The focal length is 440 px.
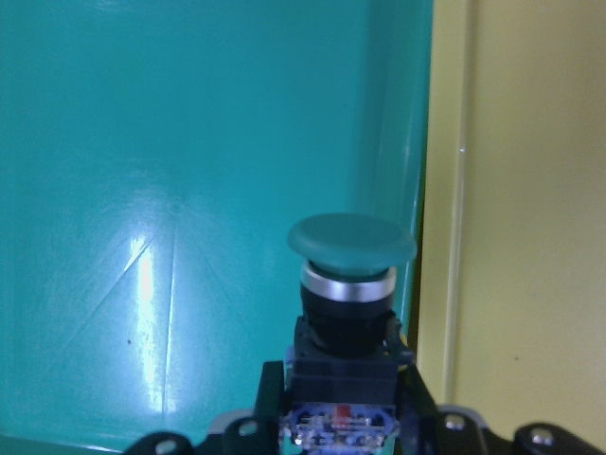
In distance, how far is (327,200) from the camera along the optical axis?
23.5 cm

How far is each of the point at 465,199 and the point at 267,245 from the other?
0.354ft

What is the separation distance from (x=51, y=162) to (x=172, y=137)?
0.069m

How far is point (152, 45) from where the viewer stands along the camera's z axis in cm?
23.2

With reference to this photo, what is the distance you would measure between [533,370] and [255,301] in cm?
15.7

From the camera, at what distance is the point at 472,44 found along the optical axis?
0.223 m

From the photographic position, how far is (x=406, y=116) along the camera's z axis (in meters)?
0.221

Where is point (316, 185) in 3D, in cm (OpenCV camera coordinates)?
(0.6, -2.3, 23.5)

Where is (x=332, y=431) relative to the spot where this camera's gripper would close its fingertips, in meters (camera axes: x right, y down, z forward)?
(-0.003, 0.007, -0.022)

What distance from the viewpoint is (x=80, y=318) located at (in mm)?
251

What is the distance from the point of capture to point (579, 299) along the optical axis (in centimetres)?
23.5

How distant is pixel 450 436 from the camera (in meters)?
0.106

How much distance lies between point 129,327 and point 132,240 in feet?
0.165

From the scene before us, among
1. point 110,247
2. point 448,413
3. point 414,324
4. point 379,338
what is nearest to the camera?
point 448,413

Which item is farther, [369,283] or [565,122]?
[565,122]

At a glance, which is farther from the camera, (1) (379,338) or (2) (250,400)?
(2) (250,400)

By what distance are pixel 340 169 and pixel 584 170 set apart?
12.6 centimetres

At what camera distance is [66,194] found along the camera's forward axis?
243 millimetres

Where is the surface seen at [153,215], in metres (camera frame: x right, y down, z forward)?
(-0.083, -0.007, 0.242)

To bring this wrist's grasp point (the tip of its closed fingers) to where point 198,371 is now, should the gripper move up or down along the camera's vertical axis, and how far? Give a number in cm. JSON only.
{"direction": "down", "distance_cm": 2.4}

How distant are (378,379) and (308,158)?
0.428 feet

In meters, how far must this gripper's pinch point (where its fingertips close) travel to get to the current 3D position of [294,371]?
0.033

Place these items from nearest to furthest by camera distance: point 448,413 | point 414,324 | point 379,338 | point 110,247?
point 448,413 → point 379,338 → point 414,324 → point 110,247

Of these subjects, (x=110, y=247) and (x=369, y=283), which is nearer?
(x=369, y=283)

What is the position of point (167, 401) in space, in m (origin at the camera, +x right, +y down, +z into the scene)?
(-0.080, 0.100, 0.254)

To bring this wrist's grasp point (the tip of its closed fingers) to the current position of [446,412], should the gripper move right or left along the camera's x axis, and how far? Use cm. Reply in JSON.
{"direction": "right", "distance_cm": 2.6}

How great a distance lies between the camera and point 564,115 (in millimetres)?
224
